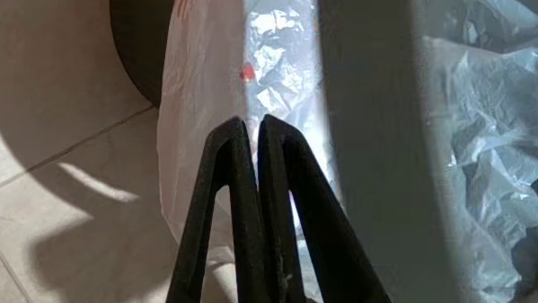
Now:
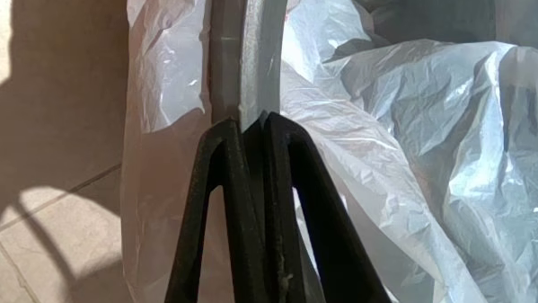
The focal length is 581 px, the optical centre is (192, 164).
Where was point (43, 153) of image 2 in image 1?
[17, 128]
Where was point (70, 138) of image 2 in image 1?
[42, 114]
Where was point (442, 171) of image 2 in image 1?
hidden
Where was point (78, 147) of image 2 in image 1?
[49, 123]
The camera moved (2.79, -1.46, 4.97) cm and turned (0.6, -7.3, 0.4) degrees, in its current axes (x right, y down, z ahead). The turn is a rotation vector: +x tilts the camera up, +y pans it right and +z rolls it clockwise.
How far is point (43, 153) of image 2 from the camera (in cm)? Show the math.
Same point in image 1: (17, 128)
Lens distortion: small
Without the rotation = (17, 128) rotated by (-0.6, 7.3, -0.4) degrees = (95, 136)
Parallax in x = 95 − 43 = 52 px
Pixels from centre = 95 − 192 = -97 px
Depth = (focal length × move right − pixels from centre × move ahead) / parallax = (581 × 2.79 − (-97) × 4.97) / 52 = (1620.99 − (-482.09)) / 52 = 2103.08 / 52 = 40.4 cm
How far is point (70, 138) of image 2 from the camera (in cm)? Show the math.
Same point in image 1: (42, 114)
Lens distortion: small
Without the rotation = (42, 114) rotated by (-0.6, 7.3, -0.4) degrees = (119, 122)
Parallax in x = 119 − 70 = 49 px
Pixels from centre = 119 − 192 = -73 px
Depth = (focal length × move right − pixels from centre × move ahead) / parallax = (581 × 2.79 − (-73) × 4.97) / 49 = (1620.99 − (-362.81)) / 49 = 1983.8 / 49 = 40.5 cm
